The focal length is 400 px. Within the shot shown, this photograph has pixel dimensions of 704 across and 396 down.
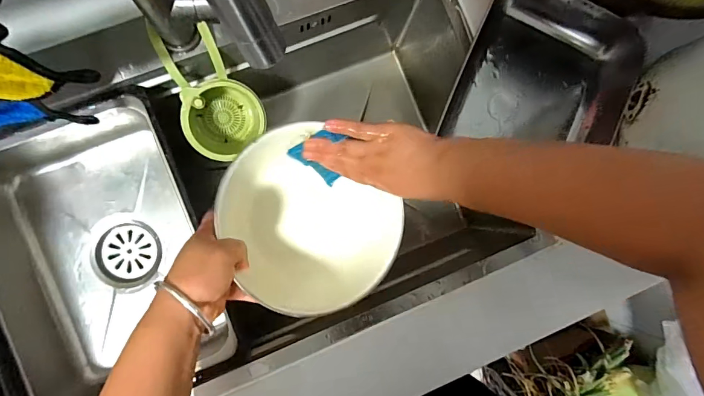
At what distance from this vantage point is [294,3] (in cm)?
48.9

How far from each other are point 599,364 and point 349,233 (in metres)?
0.81

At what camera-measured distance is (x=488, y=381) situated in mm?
1165

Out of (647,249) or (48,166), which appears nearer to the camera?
(647,249)

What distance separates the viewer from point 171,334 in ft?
1.04

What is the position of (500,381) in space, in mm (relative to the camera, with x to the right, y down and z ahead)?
(427, 530, 1147)

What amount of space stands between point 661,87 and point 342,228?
0.38m

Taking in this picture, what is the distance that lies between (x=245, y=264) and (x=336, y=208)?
14.7 centimetres

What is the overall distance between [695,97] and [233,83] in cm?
50.1

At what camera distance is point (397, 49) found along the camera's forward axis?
0.68 m

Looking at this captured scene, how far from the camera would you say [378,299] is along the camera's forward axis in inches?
20.26

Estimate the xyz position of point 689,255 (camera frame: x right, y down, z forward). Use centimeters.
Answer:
(21.3, 3.6, 25.1)

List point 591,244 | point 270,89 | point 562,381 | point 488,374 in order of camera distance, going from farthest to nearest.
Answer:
point 488,374 → point 562,381 → point 270,89 → point 591,244

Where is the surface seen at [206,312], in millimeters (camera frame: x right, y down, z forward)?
(-127, 100, 347)

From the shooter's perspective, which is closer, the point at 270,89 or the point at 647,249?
the point at 647,249

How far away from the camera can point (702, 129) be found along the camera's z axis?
379mm

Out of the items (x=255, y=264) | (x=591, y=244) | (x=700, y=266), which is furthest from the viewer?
(x=255, y=264)

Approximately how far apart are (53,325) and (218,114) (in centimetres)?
34.8

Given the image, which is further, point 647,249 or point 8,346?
point 8,346

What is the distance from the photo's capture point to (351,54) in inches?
29.92

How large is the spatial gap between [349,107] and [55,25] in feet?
1.36

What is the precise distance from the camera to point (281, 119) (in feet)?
2.22

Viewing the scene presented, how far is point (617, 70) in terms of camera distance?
0.49m
